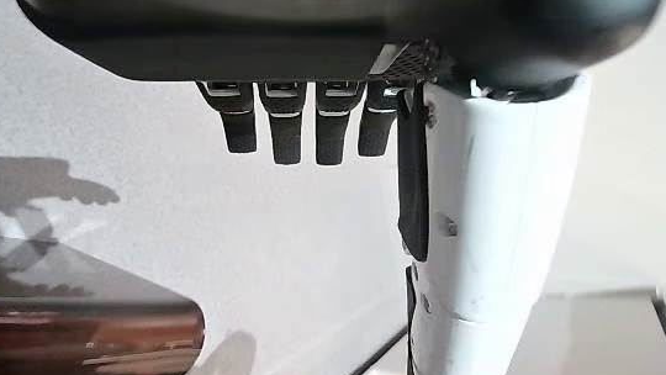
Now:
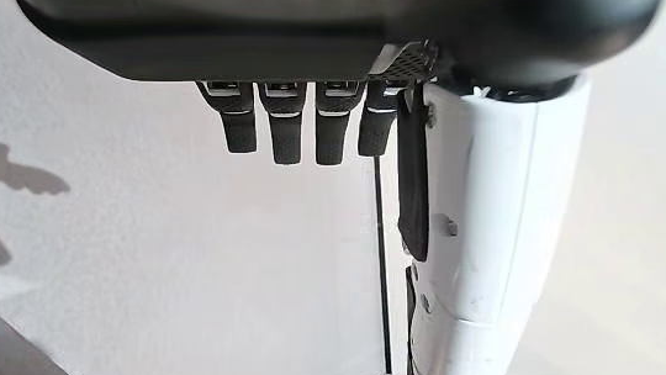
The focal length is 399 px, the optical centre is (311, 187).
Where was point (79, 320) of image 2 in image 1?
[147, 253]
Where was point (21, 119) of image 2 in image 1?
[54, 65]
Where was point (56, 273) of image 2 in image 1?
[117, 211]
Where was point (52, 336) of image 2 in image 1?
[126, 268]
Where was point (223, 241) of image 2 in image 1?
[268, 171]
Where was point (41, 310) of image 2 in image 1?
[111, 245]
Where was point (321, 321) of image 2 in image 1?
[374, 243]
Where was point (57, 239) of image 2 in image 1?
[112, 180]
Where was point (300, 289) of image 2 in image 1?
[349, 214]
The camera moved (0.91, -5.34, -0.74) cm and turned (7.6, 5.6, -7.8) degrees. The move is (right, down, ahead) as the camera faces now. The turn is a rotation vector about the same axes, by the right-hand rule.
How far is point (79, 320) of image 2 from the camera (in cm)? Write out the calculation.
In image 1: (147, 253)
Lens distortion: small
With the camera's turn undone = (147, 253) rotated by (-7.6, -5.6, 7.8) degrees = (82, 286)
Disparity in y = 286 - 320 = -34 px
Pixels from centre = 286 - 187 = 99 px
Depth = (focal length * move down - pixels from centre * move ahead) / disparity = (399 * (-5.34) - 99 * (-0.74)) / (-34) = (-2130.66 - (-73.26)) / (-34) = -2057.4 / (-34) = 60.5 cm
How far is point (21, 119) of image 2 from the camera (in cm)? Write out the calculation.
In image 1: (54, 65)
Lens distortion: small
With the camera's turn undone = (54, 65) rotated by (-7.6, -5.6, 7.8) degrees = (23, 78)
Disparity in y = 78 - 119 = -41 px
Pixels from centre = 78 - 187 = -109 px
Depth = (focal length * move down - pixels from centre * move ahead) / disparity = (399 * (-5.34) - (-109) * (-0.74)) / (-41) = (-2130.66 - 80.66) / (-41) = -2211.32 / (-41) = 53.9 cm
